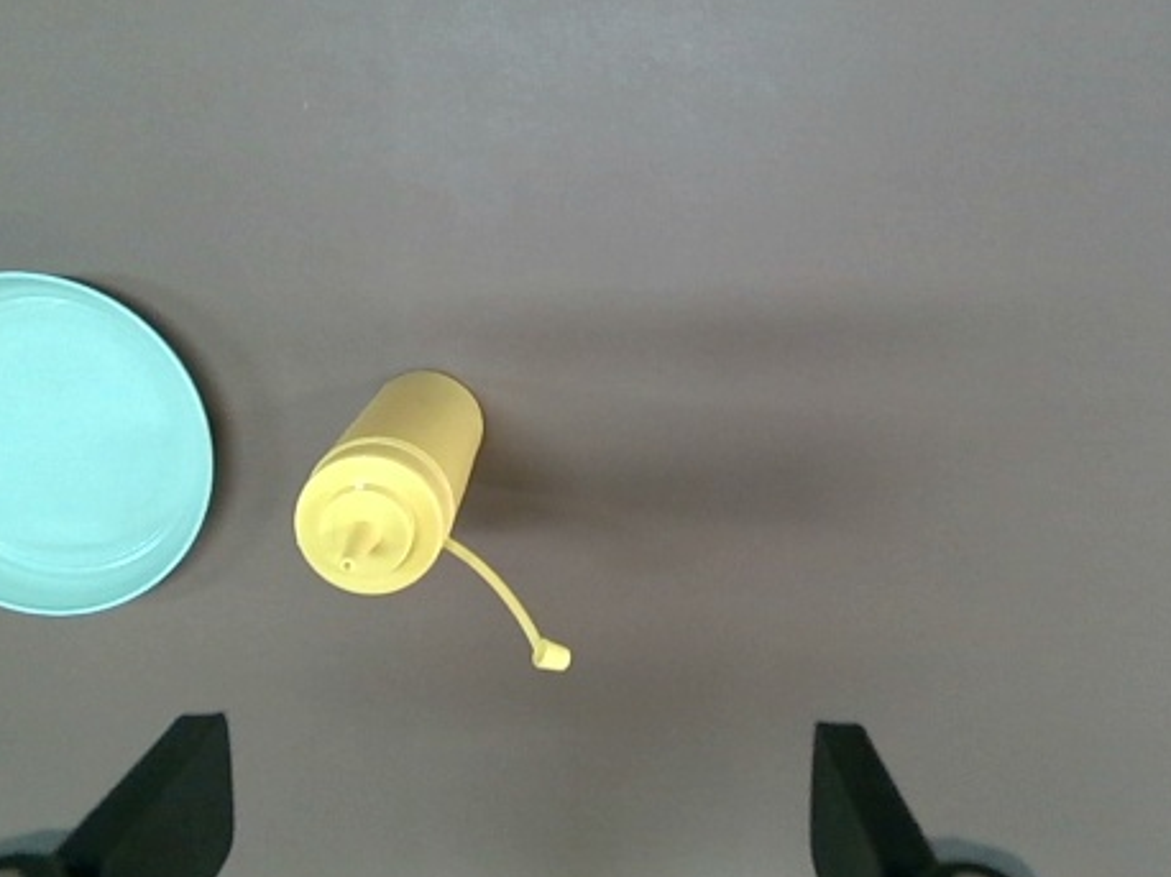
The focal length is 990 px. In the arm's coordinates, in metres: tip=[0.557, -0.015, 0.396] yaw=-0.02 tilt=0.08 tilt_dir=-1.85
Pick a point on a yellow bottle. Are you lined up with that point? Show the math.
Yellow bottle: at (377, 507)
Where the gripper would land: (585, 351)
Error right in the picture ≈ -0.081 m
Error up in the picture ≈ -0.037 m
Picture right, in the arm's axes = (cos(yaw), sin(yaw)) = (cos(-0.02), sin(-0.02)) = (1.000, -0.020)
Picture up, in the arm's axes = (-sin(yaw), cos(yaw)) = (0.020, 1.000)
Move = error right · picture right + error up · picture up = -0.081 · (1.000, -0.020) + (-0.037) · (0.020, 1.000) = (-0.082, -0.035) m
Target = tip + move = (0.557, -0.015) + (-0.082, -0.035) = (0.475, -0.050) m
Length of the move = √((-0.082)² + (-0.035)²) = 0.089 m
Lined up (within 0.02 m)? 0.089 ≥ 0.02, so no
